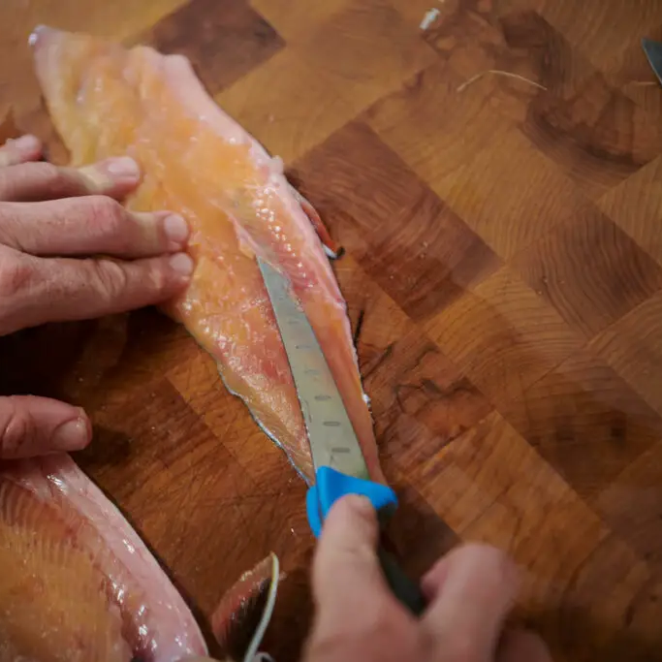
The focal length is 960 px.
Quick one: depth of the fillet knife located at (331, 431)? Measure in mm. Use a full sentence. -> The fillet knife located at (331, 431) is at a depth of 417 mm.
Where along the depth axis is pixel (71, 56), counting from the camera? Measure in mm. Use a full sentence. -> Relative to the camera, pixel (71, 56) sits at a depth of 506 mm.
The trout fillet located at (213, 213) from pixel (71, 56), distance? Measure in mm. Use a full sentence. -> Going straight from the trout fillet located at (213, 213) to pixel (71, 56) covers 119 mm.
Please tell me the depth of the trout fillet located at (213, 213) as seen from the camera. Measure in mm. Use a full sentence. -> The photo places the trout fillet located at (213, 213) at a depth of 479 mm.
